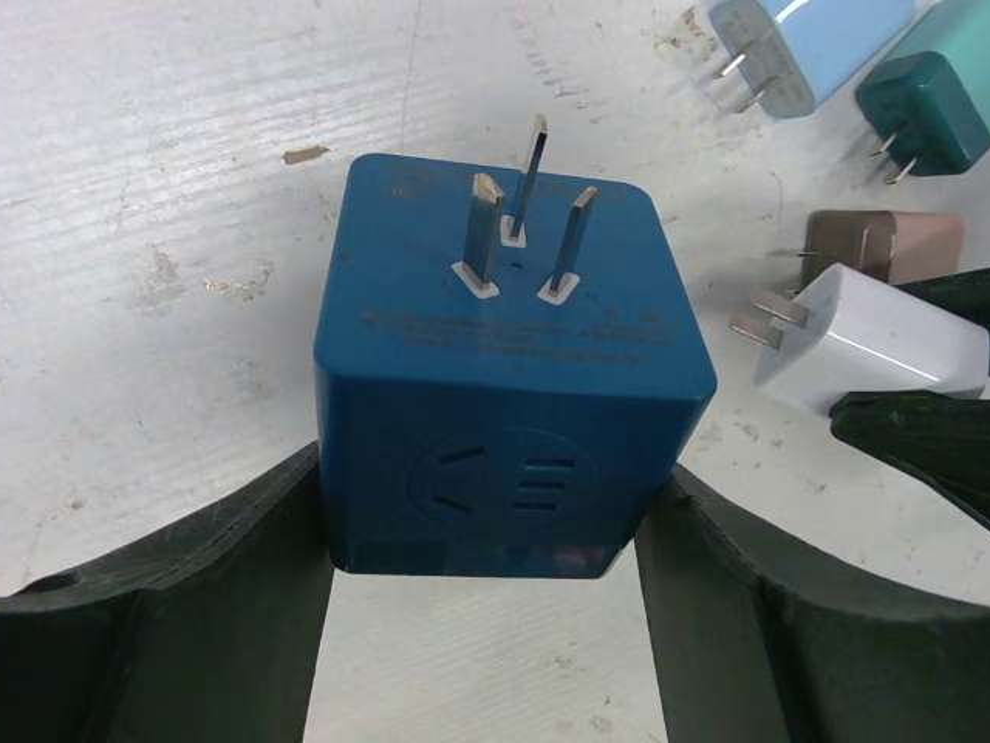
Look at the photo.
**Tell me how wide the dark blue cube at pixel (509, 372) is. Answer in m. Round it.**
0.06

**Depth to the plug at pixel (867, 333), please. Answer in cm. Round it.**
16

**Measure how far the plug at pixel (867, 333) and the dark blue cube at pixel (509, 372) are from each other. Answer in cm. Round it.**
11

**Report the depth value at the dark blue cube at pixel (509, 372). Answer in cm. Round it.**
9

